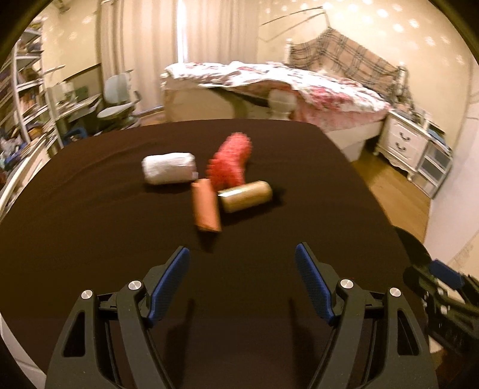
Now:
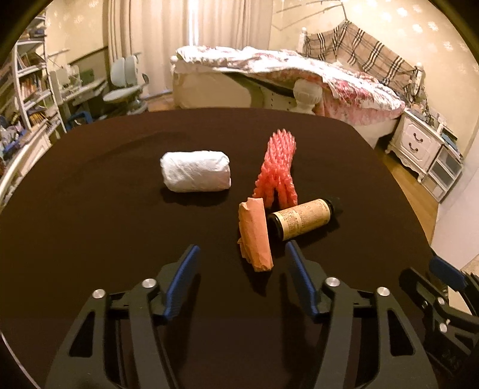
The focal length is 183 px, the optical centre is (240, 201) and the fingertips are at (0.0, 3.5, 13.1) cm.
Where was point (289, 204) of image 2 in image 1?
[234, 185]
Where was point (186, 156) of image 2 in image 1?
[161, 157]
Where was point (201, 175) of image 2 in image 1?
[170, 170]
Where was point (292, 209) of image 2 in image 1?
[235, 188]
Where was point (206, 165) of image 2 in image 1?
[174, 162]
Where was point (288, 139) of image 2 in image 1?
[240, 139]
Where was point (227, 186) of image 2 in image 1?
[191, 178]
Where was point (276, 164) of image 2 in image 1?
[225, 156]
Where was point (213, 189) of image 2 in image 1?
[180, 180]
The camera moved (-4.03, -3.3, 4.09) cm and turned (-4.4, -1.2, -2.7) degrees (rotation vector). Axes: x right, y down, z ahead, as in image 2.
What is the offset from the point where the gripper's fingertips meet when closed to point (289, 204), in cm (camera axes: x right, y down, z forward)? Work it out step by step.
Same point in image 1: (234, 185)
Lens distortion: small
Without the rotation = (234, 185) rotated by (4.4, 1.2, 2.7) degrees = (239, 171)
Parallax in x = 239 - 289 = -50 px
Pixels from centre = 239 - 240 = -1 px
Depth = (focal length * move right - pixels from centre * move ahead) / parallax = (183 * (-4.03) - (-1) * 4.09) / (-50) = (-737.49 - (-4.09)) / (-50) = -733.4 / (-50) = 14.7 cm
Right of the camera = (x - centre x) * depth / focal length = (289 - 240) * 14.7 / 183 = 3.9 cm
Down from the camera = (y - centre y) * depth / focal length = (204 - 201) * 14.7 / 183 = 0.2 cm
Offset = (right, down, depth) - fingertips = (3.9, 0.2, 14.7) - (0.0, 3.5, 13.1) = (3.9, -3.3, 1.6) cm
Would closing now pinch that exact spot? no
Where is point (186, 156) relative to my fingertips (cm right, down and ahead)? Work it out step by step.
Same point in image 1: (161, 157)
Lens distortion: too large to triangulate
Estimated depth: about 16.4 cm
Right of the camera: about -5.0 cm
Down from the camera: about -4.3 cm
Offset = (right, down, depth) - fingertips = (-5.0, -4.3, 16.4) - (0.0, 3.5, 13.1) = (-5.0, -7.8, 3.3) cm
Would closing now pinch that exact spot? no
